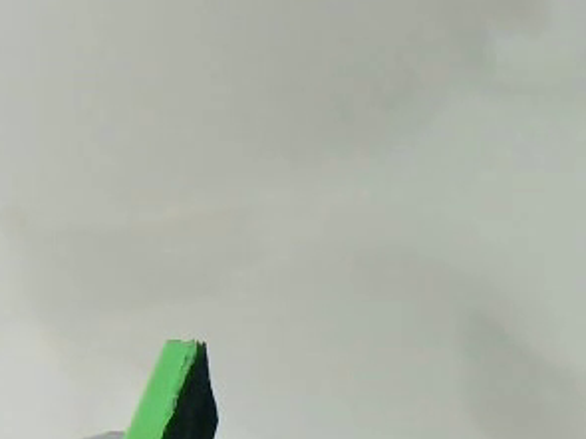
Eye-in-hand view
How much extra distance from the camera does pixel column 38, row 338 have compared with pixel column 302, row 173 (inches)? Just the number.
2.4
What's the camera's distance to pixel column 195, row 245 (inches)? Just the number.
11.2
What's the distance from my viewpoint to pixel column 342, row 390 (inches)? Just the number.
11.9
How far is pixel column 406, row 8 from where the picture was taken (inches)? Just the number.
9.0
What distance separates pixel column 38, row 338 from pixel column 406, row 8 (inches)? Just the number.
8.8
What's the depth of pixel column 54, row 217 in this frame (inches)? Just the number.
11.5
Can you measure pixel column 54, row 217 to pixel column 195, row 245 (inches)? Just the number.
2.5
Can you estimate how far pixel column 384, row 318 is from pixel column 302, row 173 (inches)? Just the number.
2.7
